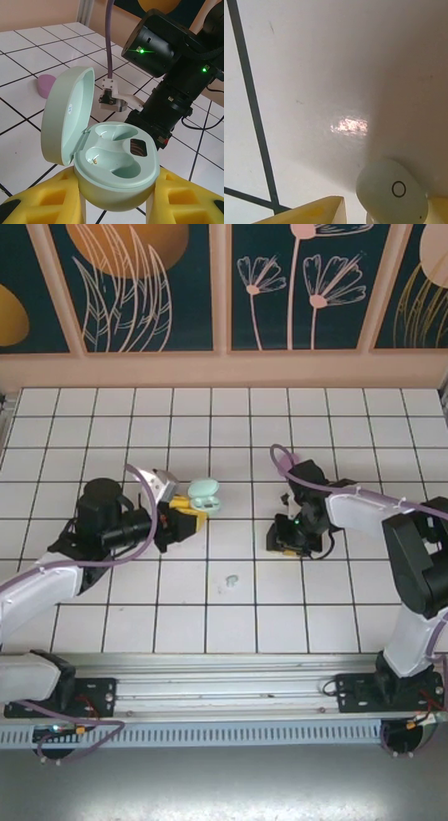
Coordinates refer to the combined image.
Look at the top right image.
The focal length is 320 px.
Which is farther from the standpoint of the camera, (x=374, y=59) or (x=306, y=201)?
(x=306, y=201)

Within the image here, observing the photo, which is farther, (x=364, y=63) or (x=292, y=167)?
(x=292, y=167)

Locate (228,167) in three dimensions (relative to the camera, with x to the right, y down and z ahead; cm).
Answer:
(-4.2, 2.2, 13.3)

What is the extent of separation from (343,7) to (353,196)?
60mm

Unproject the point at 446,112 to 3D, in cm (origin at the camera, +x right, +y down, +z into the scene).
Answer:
(2.7, 0.0, 7.5)

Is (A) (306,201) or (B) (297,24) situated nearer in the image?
(B) (297,24)

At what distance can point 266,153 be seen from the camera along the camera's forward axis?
0.117 m

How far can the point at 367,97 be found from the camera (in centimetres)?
8.5

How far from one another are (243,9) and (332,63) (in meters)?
0.032

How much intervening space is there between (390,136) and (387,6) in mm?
35

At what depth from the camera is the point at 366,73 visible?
82 mm

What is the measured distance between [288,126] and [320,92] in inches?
0.78

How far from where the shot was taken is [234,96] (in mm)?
112

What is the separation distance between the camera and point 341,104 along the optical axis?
0.296ft

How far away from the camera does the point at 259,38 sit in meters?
0.095

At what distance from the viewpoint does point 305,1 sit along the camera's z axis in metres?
0.082

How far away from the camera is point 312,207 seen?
84mm

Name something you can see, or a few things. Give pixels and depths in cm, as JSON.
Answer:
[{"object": "earbud", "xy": [393, 198], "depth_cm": 8.4}]
